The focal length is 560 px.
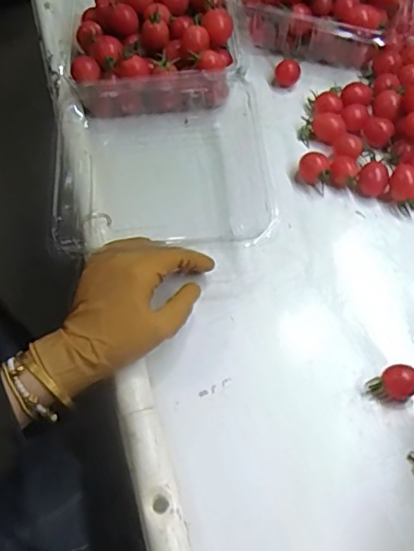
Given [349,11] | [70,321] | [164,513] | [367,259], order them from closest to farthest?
[164,513]
[70,321]
[367,259]
[349,11]

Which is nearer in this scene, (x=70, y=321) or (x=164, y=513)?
(x=164, y=513)

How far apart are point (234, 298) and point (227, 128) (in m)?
0.17

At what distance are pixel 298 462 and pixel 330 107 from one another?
1.060 feet

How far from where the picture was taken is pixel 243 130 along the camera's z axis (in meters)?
0.51

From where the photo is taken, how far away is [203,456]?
402 mm

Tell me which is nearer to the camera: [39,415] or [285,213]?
[39,415]

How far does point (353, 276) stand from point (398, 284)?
3.6 cm

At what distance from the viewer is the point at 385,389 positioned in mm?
406

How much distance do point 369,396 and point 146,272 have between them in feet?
0.62

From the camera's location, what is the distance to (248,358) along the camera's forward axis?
0.43 meters

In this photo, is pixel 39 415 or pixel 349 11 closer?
pixel 39 415

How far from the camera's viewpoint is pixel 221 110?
52.4 cm

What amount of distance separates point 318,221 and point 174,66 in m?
0.19

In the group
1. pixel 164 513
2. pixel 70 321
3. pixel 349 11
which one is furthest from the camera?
pixel 349 11

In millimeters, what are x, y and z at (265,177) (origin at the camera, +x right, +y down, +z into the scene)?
(53, -89, 497)

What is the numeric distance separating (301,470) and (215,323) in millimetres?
126

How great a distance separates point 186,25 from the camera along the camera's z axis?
509 mm

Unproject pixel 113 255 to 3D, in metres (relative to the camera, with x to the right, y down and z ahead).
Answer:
(-0.069, -0.016, 0.413)

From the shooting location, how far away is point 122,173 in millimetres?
514

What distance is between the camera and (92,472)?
46.2 centimetres

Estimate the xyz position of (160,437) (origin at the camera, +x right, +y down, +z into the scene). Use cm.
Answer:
(-3.1, 11.0, 38.5)

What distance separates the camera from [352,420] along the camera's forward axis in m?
0.41
